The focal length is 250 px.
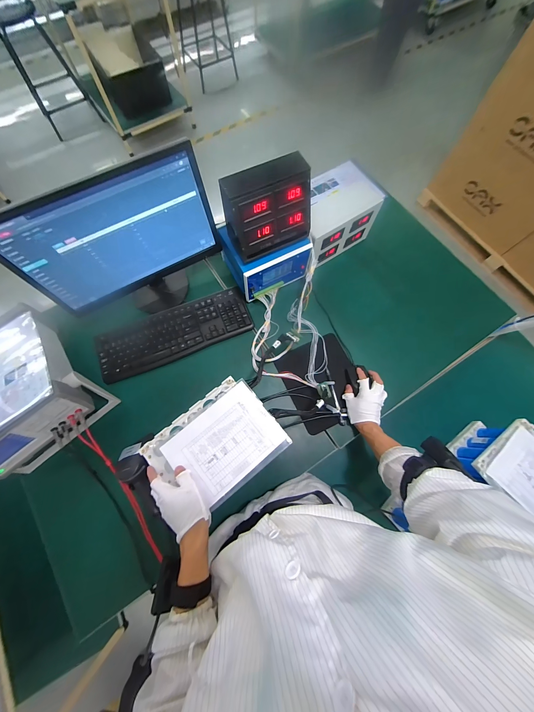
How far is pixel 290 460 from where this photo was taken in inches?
25.85

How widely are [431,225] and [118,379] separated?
214.0 cm

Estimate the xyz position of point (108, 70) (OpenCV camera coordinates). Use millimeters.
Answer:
(-990, -1790, 1574)

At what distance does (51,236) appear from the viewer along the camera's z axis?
50.1 centimetres

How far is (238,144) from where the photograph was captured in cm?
208.5

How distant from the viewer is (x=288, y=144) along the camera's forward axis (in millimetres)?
2183

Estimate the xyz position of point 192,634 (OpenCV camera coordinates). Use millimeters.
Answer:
(-102, 381, 344)

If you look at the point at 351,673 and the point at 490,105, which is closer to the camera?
the point at 351,673

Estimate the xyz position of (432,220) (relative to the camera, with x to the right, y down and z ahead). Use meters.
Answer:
(1.150, -0.946, 1.749)

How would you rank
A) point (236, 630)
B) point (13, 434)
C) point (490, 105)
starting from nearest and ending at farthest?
1. point (236, 630)
2. point (13, 434)
3. point (490, 105)

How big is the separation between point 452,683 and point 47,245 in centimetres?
82.0

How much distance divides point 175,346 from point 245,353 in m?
0.198

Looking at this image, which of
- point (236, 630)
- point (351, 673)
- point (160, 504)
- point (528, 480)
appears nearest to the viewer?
point (351, 673)

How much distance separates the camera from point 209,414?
0.527 meters

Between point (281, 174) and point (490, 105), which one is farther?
point (490, 105)

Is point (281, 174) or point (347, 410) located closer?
point (281, 174)

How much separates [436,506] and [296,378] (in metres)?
0.396

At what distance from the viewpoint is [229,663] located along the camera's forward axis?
0.248 meters

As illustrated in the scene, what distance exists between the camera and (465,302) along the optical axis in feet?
2.459

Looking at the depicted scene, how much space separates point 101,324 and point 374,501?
895mm

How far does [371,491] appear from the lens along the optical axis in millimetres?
690

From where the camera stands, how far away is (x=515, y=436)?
1.897 feet

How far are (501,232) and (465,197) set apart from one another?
0.969 ft
